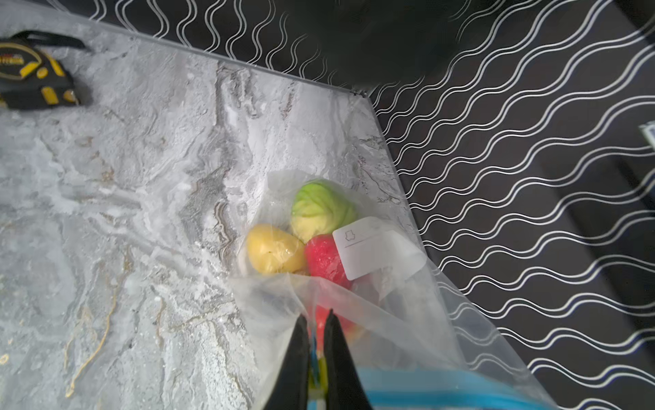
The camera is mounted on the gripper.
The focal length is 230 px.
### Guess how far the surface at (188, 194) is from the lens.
11.4 in

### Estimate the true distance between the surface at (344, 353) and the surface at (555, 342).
18.4 in

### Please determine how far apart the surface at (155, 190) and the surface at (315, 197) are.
7.6 in

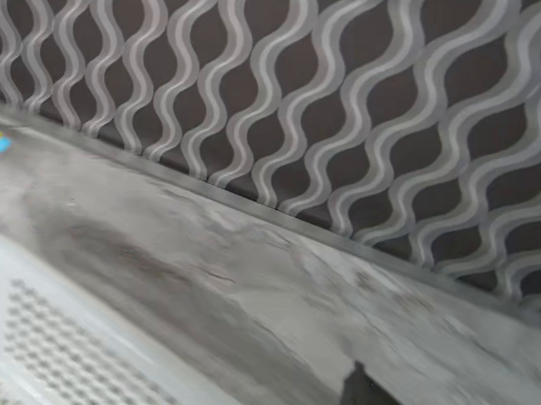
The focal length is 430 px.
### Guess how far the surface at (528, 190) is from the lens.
18.2 in

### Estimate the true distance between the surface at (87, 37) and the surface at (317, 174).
10.8 in

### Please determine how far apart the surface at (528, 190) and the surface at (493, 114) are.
3.2 in

